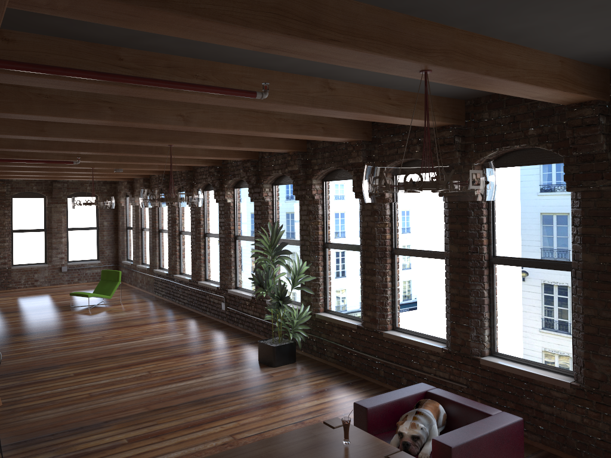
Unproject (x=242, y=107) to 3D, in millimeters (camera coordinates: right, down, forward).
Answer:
(-518, -804, 4353)

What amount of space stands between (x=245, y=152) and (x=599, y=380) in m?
6.23

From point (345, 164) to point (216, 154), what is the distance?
2.54 m

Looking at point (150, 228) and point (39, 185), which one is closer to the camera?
point (150, 228)

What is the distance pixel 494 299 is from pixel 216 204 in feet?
22.6

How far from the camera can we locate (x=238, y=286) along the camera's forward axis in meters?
10.3

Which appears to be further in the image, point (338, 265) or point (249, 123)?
point (338, 265)

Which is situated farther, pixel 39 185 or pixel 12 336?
pixel 39 185

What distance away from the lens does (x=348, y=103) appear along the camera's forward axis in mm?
4670

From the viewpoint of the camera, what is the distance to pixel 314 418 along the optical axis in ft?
18.8

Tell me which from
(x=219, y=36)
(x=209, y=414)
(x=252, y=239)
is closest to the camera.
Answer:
(x=219, y=36)

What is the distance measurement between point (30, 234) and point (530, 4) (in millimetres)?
15860

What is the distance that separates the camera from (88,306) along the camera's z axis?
12.1m

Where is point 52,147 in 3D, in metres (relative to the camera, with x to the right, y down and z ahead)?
(-3.51, -0.80, 7.33)

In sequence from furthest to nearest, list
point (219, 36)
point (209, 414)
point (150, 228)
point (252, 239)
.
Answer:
point (150, 228)
point (252, 239)
point (209, 414)
point (219, 36)

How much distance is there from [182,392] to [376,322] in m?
2.58

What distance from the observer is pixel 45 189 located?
15.6 metres

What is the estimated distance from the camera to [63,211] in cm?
1597

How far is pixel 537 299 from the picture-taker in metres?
5.14

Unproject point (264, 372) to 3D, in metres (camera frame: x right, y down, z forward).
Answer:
(-0.57, 2.33, 7.33)

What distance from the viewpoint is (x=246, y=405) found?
611cm

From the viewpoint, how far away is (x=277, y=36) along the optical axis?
8.39 feet

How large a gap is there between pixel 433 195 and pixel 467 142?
9.53ft
